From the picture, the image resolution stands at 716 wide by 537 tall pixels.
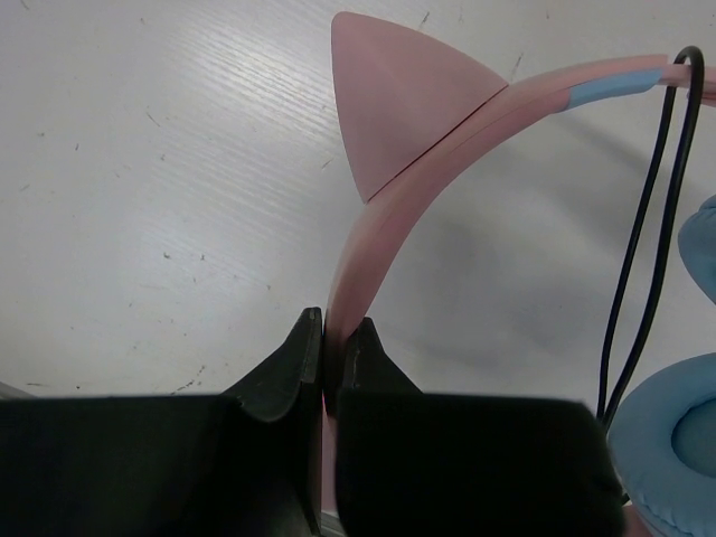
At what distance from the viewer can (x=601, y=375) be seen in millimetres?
342

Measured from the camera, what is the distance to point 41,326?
12.98 inches

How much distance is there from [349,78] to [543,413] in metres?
0.111

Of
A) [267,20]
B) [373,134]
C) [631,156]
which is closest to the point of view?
[373,134]

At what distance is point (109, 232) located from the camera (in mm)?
306

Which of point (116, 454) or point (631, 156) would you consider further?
point (631, 156)

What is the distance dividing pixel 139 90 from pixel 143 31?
3.4 centimetres

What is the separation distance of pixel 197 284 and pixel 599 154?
0.957 ft

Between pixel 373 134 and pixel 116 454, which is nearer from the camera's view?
pixel 116 454

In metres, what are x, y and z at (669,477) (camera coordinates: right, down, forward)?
(0.105, 0.069, 0.146)

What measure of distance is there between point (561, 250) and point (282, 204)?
0.198 m

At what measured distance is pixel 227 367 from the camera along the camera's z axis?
1.117 feet

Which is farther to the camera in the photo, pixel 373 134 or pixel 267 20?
pixel 267 20

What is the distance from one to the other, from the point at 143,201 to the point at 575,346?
332mm

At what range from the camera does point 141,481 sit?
3.4 centimetres

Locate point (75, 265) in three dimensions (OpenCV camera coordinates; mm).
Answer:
(-204, -5, 314)

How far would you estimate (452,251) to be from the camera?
310 millimetres

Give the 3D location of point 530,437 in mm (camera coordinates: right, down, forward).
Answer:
(14, 14, 36)

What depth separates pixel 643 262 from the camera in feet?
1.025

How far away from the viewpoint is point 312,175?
294 millimetres

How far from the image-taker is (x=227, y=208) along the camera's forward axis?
301 millimetres

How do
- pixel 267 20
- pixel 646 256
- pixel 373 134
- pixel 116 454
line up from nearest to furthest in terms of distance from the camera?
pixel 116 454
pixel 373 134
pixel 267 20
pixel 646 256

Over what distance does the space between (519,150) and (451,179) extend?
19.9cm
